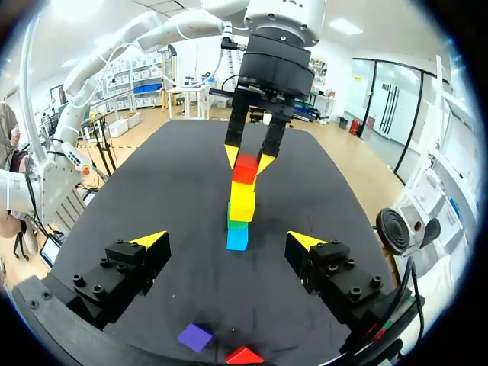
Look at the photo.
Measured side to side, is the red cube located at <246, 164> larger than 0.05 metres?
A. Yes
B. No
B

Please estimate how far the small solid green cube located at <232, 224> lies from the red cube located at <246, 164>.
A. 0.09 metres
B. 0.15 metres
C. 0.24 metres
A

